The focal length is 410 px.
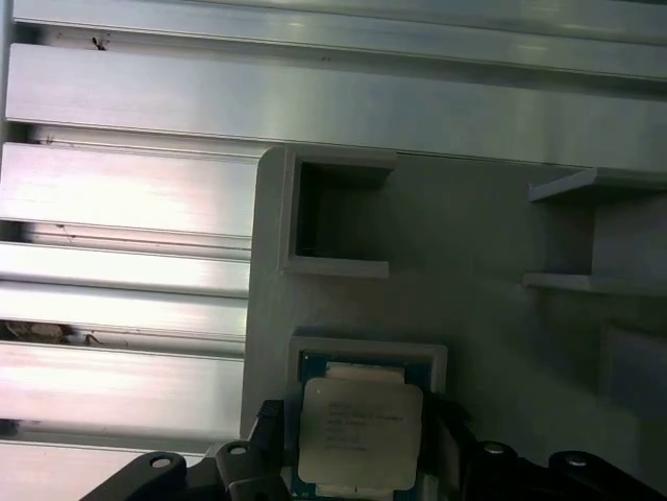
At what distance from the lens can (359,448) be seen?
0.15m

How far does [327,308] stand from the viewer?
160 mm

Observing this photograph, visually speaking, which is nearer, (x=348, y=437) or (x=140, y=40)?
(x=348, y=437)

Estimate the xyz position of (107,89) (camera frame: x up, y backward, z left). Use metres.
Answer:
(0.068, -0.165, 0.090)

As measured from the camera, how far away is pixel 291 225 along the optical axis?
0.409 feet

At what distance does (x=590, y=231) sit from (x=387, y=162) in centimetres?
9.2

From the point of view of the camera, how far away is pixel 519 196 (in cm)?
16.2

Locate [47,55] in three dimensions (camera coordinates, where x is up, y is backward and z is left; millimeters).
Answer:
(81, -164, 115)

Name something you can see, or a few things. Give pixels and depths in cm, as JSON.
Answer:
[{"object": "cpu", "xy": [360, 423], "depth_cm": 14.6}]

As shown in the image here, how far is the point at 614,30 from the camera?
17.0 cm

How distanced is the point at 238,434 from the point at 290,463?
0.098 feet

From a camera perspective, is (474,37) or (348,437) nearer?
(348,437)

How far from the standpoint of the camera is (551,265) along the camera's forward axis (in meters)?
0.16

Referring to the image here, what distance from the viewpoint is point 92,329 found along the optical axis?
0.17m

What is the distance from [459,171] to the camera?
0.534 ft

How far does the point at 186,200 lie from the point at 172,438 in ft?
0.32

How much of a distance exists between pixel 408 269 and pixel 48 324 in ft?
0.48
